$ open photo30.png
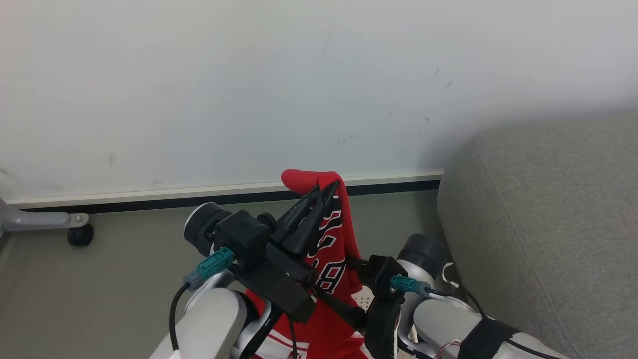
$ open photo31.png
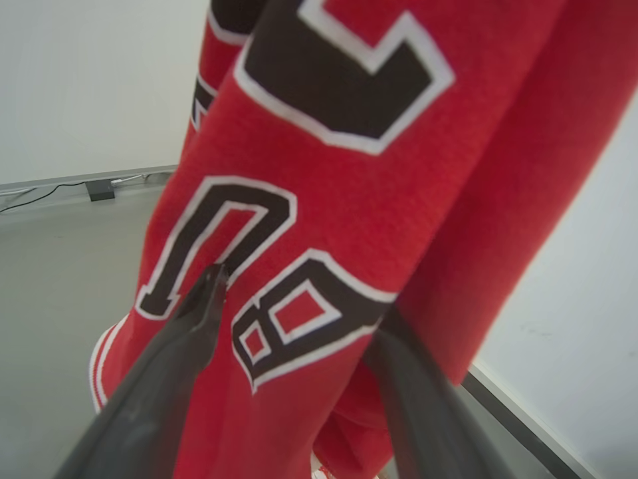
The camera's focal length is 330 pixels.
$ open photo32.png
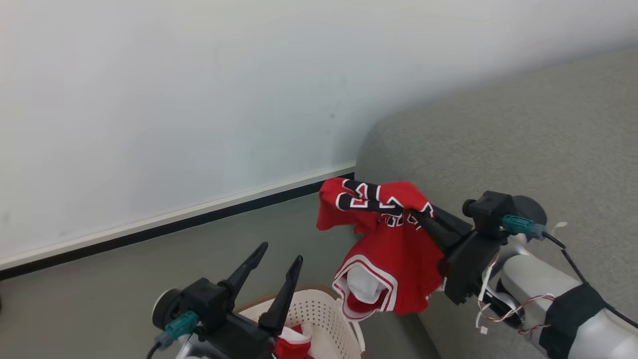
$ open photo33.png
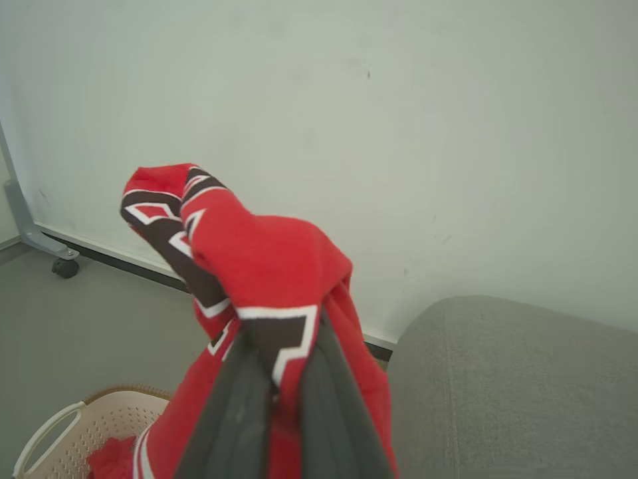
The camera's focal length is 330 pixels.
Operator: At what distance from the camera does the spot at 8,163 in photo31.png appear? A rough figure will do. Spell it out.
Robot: Fifty-nine centimetres.
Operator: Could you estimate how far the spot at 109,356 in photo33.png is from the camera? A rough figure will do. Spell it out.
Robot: Sixty-eight centimetres.
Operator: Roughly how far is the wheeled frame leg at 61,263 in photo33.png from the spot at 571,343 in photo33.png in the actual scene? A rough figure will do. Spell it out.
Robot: One hundred thirteen centimetres.
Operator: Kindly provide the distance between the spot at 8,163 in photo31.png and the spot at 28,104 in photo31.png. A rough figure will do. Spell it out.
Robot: Twelve centimetres.
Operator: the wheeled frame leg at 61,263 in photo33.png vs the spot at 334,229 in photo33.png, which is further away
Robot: The wheeled frame leg at 61,263 in photo33.png.
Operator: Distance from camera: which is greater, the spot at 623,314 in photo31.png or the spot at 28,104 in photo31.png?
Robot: The spot at 28,104 in photo31.png.
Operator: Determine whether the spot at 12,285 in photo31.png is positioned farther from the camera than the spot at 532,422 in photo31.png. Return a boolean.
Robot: False
